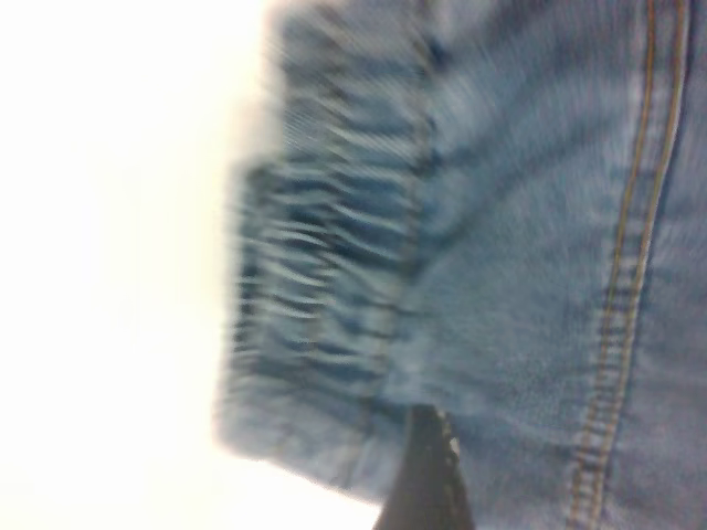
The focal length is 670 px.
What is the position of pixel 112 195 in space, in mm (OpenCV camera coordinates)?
(-101, -32, 291)

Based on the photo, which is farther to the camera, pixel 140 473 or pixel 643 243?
pixel 140 473

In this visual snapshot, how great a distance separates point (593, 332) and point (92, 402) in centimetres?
22.7

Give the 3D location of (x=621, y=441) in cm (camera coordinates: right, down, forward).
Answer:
(9.5, 5.9, 23.5)

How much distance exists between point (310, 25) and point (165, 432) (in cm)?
19.2

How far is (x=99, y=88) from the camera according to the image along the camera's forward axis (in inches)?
11.01

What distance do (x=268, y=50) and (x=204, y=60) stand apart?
0.086 ft

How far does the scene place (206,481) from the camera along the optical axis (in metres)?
0.315

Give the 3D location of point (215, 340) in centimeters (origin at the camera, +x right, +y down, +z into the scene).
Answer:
(-5.8, 3.1, 29.6)

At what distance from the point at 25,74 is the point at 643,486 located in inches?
11.42

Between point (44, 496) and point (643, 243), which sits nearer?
point (643, 243)

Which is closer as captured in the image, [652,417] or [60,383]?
[652,417]

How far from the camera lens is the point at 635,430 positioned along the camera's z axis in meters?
0.234

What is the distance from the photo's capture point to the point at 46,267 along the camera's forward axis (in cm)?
30.8

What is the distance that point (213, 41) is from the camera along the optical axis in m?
0.262

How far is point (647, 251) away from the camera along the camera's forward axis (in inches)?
8.97

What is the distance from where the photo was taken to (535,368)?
244 mm

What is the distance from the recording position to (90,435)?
12.82 inches

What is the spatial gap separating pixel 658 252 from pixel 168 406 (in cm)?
21.6

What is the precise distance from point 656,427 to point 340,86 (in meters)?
0.167

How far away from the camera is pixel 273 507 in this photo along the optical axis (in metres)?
0.305
